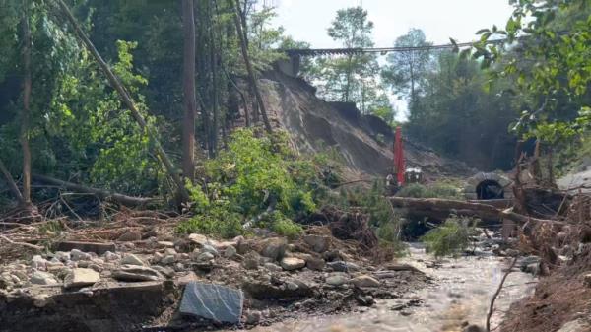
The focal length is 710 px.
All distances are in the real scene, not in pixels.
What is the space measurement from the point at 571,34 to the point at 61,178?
36.7 feet

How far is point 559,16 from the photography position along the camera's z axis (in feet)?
25.7

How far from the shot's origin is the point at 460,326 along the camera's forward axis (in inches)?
287

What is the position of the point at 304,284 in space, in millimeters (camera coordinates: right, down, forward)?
(109, 1381, 8328)

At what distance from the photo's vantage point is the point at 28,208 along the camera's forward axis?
11305 millimetres

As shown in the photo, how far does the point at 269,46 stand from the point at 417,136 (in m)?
19.6

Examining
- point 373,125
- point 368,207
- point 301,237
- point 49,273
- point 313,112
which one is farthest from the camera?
point 373,125

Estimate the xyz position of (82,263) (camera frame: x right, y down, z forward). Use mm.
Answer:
(-2359, 1079, 7887)

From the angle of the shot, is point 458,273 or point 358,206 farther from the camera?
point 358,206

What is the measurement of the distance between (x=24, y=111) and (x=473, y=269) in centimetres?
788

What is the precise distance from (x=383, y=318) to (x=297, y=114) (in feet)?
75.7

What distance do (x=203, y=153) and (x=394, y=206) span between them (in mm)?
5495

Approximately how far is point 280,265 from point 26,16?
635 cm

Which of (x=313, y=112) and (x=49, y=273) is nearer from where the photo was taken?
(x=49, y=273)

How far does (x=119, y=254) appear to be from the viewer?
28.5 ft

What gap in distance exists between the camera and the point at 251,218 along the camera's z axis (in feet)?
37.9

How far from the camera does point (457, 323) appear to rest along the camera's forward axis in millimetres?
7504

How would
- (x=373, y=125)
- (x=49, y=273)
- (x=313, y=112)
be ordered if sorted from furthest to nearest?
(x=373, y=125) > (x=313, y=112) > (x=49, y=273)

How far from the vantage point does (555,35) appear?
5168mm

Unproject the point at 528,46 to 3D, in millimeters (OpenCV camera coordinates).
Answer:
(1774, -908, 5430)

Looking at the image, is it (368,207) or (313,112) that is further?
(313,112)

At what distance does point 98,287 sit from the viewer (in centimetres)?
719

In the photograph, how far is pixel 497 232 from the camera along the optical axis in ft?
49.5
